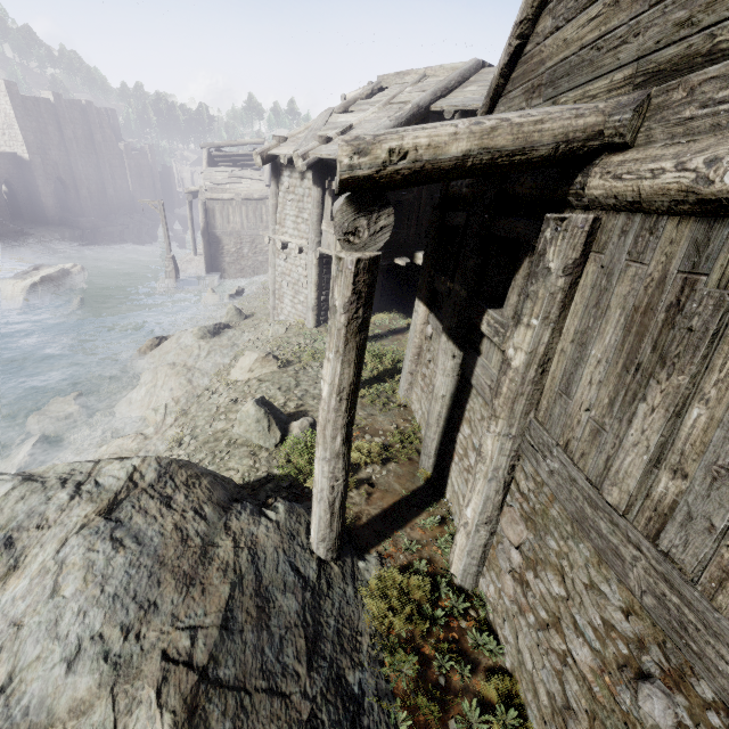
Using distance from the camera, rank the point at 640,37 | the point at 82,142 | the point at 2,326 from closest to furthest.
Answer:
1. the point at 640,37
2. the point at 2,326
3. the point at 82,142

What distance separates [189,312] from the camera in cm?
2023

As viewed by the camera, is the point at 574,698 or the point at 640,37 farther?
the point at 574,698

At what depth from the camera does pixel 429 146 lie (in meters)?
2.94

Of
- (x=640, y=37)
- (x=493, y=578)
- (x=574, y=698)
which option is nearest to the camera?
(x=640, y=37)

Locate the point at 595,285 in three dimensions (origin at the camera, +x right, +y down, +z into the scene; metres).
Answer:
(1.99, -0.68, 3.14)

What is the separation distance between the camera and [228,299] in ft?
72.9

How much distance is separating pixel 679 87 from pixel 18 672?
21.0ft

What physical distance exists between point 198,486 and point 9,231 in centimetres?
4420

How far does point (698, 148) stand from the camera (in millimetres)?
2240

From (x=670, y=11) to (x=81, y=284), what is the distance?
30708 mm

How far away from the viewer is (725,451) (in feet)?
6.51

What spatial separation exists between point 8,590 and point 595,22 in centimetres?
721

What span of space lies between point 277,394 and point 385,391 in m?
2.82

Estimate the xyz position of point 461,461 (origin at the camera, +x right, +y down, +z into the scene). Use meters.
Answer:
(1.53, 1.53, 5.74)

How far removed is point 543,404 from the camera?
376 cm

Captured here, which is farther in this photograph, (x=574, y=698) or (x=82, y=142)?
(x=82, y=142)

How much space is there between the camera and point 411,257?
13055mm

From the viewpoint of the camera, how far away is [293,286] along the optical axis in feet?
47.2

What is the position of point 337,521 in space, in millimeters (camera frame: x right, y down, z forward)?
(-336, 1967, 4578)

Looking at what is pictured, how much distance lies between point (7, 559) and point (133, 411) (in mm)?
8233

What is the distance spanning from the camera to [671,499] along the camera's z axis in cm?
233

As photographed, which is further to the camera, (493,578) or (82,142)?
(82,142)
